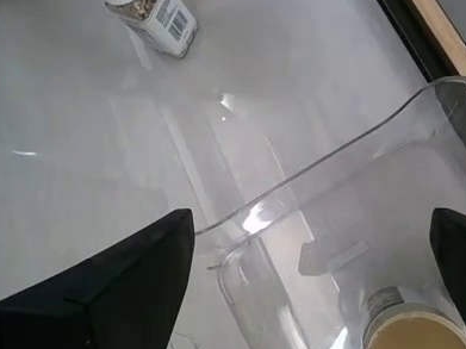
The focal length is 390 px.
<question>Would the camera flash's light be weaker by the time it reached the tan-lidded jar at (416, 342) than at the white-lidded jar at (142, 1)?</question>
<answer>no</answer>
<question>If the image were spun a whole turn in its own plane, would the tan-lidded jar at (416, 342) lie to the right or left of the white-lidded jar at (142, 1)?</question>
<answer>right</answer>
<question>If a tool sits on the left side of the tan-lidded jar at (416, 342) in the camera's view and pushes it sideways, will the tan-lidded jar at (416, 342) move away from the gripper?</question>
<answer>yes</answer>
<question>Without any mirroring error, which side of the gripper does the white-lidded jar at (142, 1) show up on in the camera image, left or right?</question>
<answer>left</answer>
<question>Sweeping a ruler's edge top-to-bottom across the picture, which object does it meet first, the white-lidded jar at (142, 1) or the tan-lidded jar at (416, 342)?</question>
<answer>the white-lidded jar</answer>
